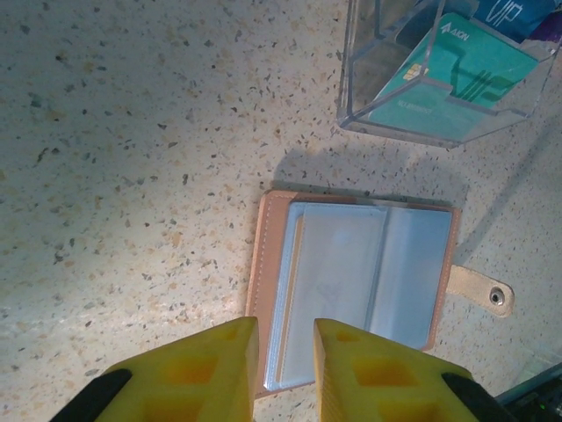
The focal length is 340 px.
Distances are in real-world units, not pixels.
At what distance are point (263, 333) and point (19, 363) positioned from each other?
0.09 metres

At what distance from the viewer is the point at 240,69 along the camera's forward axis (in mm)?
142

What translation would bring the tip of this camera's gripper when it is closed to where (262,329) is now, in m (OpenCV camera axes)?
(-0.010, 0.022, 0.069)

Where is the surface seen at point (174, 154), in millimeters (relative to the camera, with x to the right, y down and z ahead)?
(-42, -22, 133)

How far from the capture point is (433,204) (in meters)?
0.23

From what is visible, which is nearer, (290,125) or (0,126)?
(0,126)

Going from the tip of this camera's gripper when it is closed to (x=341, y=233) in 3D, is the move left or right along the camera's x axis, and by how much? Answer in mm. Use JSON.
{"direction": "right", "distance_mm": 29}

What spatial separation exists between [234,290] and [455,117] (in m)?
0.14

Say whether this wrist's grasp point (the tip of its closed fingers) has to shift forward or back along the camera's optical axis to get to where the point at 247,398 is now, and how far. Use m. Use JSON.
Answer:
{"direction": "back", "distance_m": 0.019}

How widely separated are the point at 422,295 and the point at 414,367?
172mm

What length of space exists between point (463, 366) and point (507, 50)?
0.826ft

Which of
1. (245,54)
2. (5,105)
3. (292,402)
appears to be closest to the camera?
(5,105)

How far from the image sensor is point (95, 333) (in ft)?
0.42

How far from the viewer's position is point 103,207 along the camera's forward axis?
0.12 meters

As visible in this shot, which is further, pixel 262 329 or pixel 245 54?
pixel 262 329

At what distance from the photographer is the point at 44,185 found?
0.368ft

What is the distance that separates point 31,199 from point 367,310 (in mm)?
165

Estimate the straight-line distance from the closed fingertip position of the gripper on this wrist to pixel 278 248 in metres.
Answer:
0.07

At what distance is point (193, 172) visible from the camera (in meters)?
0.14

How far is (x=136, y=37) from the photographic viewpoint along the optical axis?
12.0 cm

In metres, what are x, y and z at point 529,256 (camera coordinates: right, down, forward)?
(0.243, 0.045, 0.330)

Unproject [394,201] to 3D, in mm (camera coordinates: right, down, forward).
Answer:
(67, -5, 201)

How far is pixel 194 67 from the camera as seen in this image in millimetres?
132

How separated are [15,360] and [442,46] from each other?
0.678 ft

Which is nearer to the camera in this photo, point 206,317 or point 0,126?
point 0,126

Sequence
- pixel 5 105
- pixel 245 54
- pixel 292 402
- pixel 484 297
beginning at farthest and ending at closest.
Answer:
1. pixel 484 297
2. pixel 292 402
3. pixel 245 54
4. pixel 5 105

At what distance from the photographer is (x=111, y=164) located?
12.2 cm
